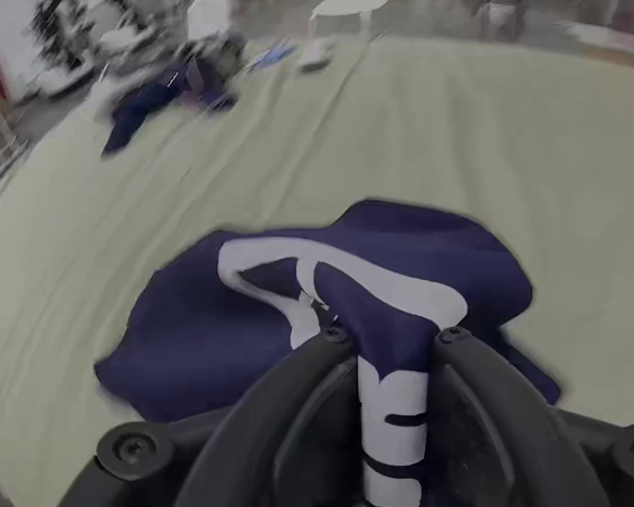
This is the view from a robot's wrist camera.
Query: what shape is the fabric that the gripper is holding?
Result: it's an irregular, crumpled shape that's bunched up between the gripper's fingers.
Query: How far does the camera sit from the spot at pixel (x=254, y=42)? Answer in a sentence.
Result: In this image, the depth of the spot at pixel (x=254, y=42) is roughly 84.2 cm.
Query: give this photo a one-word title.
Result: grasp
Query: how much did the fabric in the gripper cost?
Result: can't tell from the photo
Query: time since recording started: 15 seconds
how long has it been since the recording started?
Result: 15 seconds
